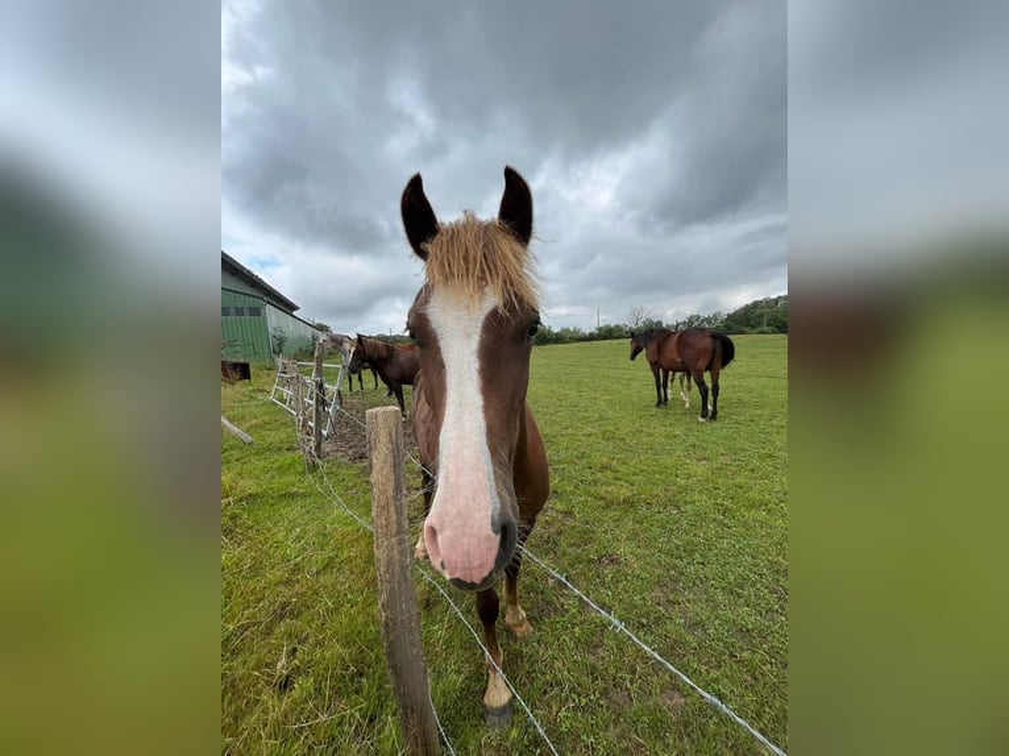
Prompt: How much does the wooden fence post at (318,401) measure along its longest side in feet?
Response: 4

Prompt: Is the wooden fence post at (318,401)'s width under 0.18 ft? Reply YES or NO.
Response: NO.

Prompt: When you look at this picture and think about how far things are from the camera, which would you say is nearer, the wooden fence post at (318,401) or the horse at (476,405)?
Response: horse

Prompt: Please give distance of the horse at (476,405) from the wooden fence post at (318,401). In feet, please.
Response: 11

